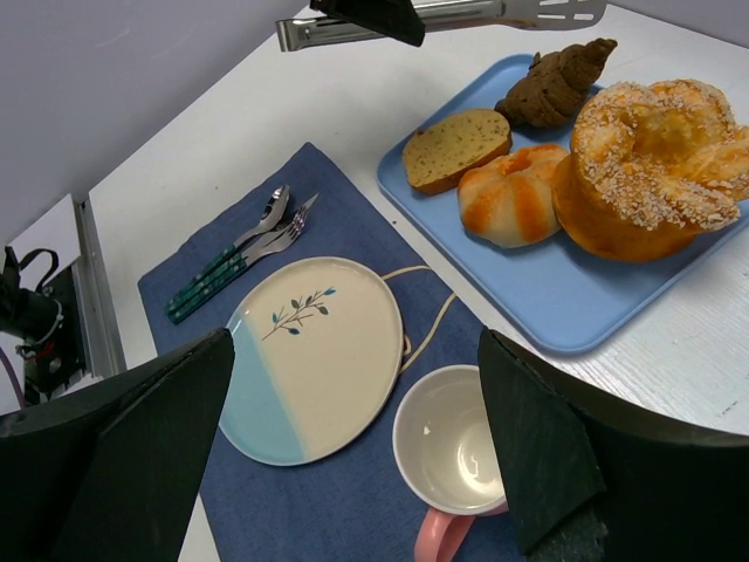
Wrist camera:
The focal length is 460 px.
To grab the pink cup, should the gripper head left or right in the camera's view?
right

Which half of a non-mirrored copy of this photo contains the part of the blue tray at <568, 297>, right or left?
right

